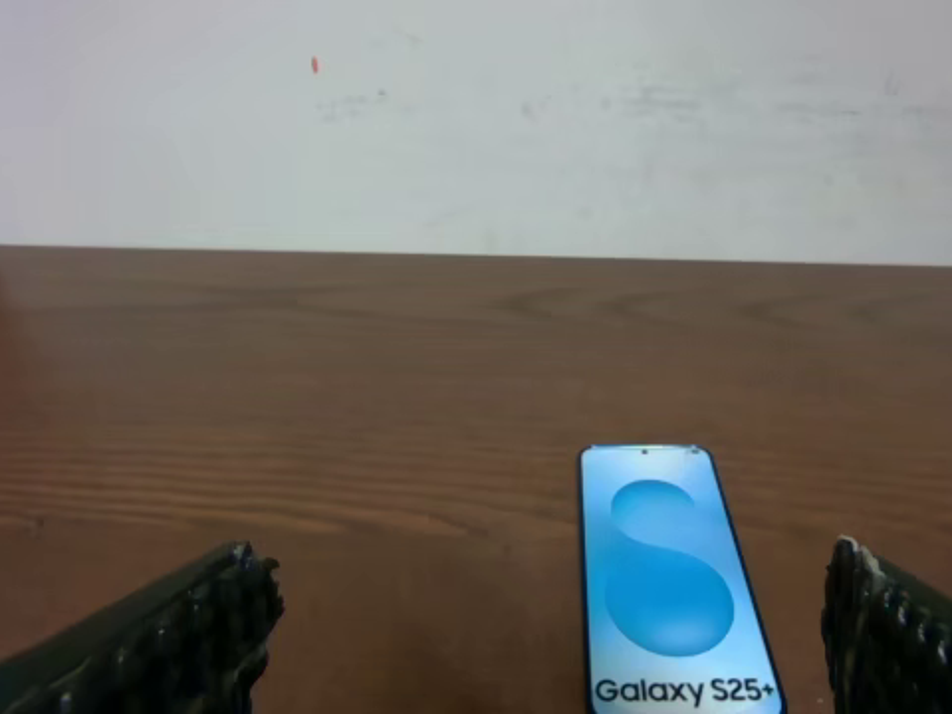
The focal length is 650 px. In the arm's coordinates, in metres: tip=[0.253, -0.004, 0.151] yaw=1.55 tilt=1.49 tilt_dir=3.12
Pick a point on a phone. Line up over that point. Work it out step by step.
Phone: at (677, 641)
Where the gripper would land: below the picture
Offset right in the picture: about 0.052 m
Offset up in the picture: about 0.101 m
Picture right, in the arm's axes = (cos(yaw), sin(yaw)) = (cos(1.55), sin(1.55)) = (0.021, 1.000)
Picture up, in the arm's axes = (-sin(yaw), cos(yaw)) = (-1.000, 0.021)
Move = offset right * picture right + offset up * picture up = 0.052 * (0.021, 1.000) + 0.101 * (-1.000, 0.021) = (-0.100, 0.054) m
New position = tip + move = (0.253, -0.004) + (-0.100, 0.054) = (0.153, 0.050) m
Length of the move = sqrt((-0.100)^2 + 0.054^2) = 0.114 m
Lined up already (within 0.02 m)? 0.114 >= 0.02, so no
